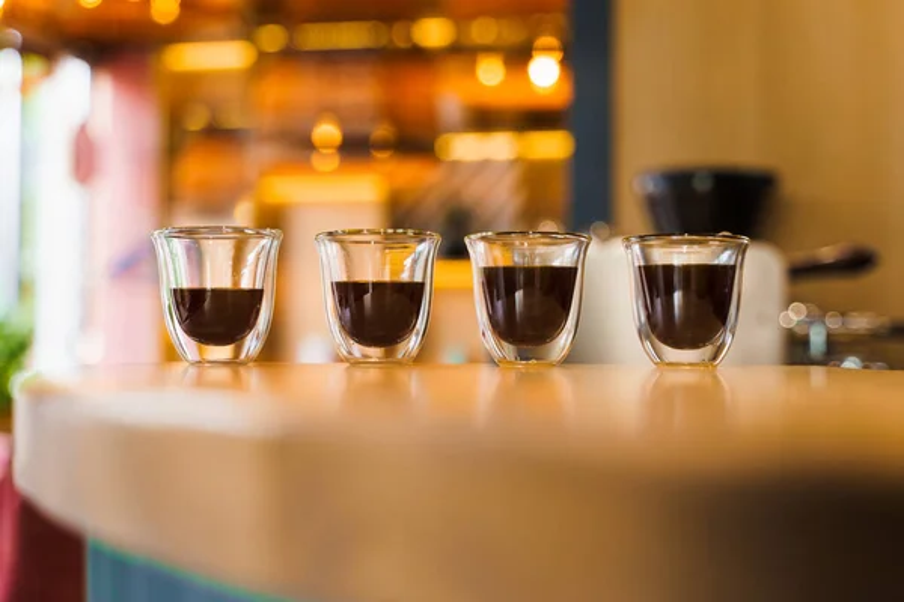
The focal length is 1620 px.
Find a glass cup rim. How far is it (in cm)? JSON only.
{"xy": [217, 232], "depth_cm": 80.0}
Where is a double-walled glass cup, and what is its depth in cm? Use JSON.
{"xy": [217, 289], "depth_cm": 78.9}
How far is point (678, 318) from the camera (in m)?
0.793
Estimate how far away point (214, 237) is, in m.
0.799
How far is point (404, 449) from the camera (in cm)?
49.9
